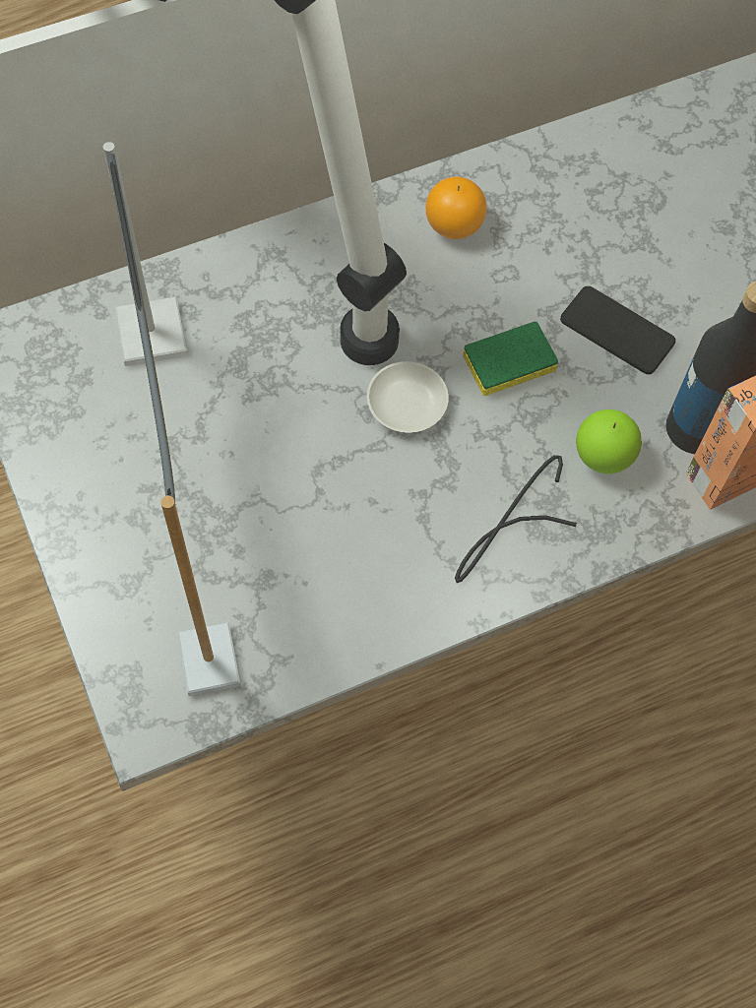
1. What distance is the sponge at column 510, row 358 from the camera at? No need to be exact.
1.8 m.
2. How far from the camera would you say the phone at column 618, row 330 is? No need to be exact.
I'd estimate 1.8 m.
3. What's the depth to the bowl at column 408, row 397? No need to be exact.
About 1.8 m from the camera.
